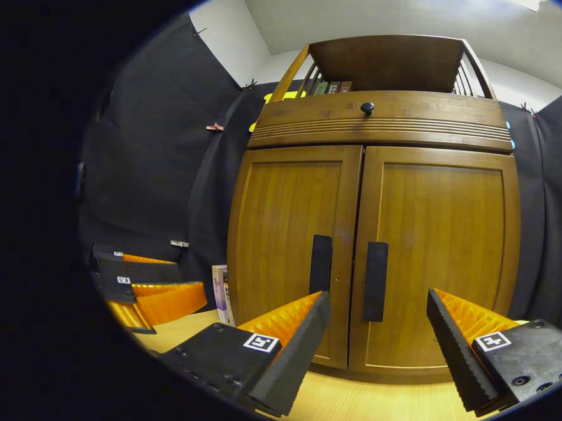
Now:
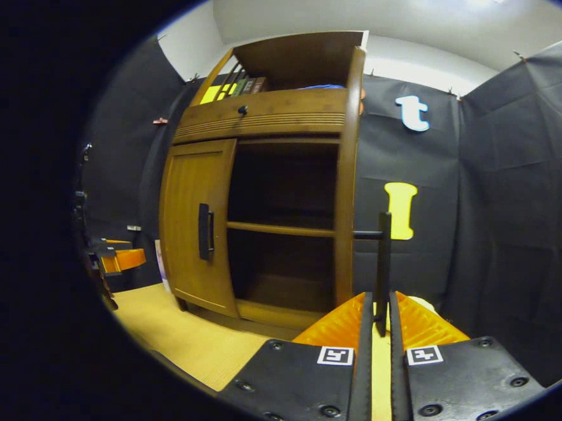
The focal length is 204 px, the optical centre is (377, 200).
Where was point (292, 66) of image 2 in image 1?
[380, 72]
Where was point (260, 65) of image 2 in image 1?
[342, 69]
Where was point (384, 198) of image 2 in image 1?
hidden
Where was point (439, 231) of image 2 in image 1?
[528, 254]
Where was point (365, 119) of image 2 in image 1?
hidden
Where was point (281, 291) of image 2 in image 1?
hidden
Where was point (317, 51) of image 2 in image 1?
[411, 58]
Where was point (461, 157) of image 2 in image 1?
[545, 177]
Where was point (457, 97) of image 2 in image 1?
[531, 113]
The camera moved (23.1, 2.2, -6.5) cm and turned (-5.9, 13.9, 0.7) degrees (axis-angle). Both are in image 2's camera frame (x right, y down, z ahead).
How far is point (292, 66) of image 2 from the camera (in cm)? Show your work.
Match in image 1: (380, 72)
Lens distortion: too large to triangulate
Estimated depth ≈ 67.7 cm
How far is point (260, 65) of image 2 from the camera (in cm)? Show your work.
Match in image 1: (342, 69)
Lens distortion: too large to triangulate
Estimated depth ≈ 62.5 cm
